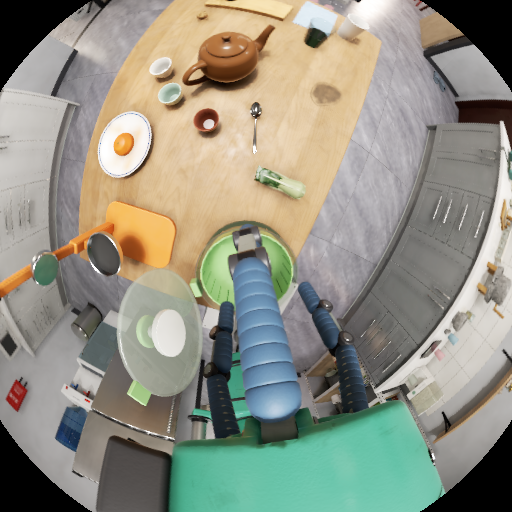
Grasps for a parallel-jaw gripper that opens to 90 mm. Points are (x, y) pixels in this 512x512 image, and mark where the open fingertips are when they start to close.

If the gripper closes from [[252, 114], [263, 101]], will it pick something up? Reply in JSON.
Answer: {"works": false, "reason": "finger_hits_object"}

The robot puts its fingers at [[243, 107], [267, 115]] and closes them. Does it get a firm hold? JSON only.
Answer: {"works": true}

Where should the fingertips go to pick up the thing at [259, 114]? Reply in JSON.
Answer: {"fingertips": [[245, 107], [266, 114]]}

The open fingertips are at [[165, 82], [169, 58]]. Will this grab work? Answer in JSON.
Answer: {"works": true}

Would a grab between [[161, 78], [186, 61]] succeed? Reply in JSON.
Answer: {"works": false, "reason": "finger_hits_object"}

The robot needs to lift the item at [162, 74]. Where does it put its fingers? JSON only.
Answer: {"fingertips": [[151, 79], [176, 62]]}

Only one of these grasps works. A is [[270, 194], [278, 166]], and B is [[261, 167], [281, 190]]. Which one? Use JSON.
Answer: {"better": "A", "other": "too_narrow"}

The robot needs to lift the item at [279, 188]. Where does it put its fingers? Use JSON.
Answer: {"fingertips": [[275, 193], [283, 171]]}

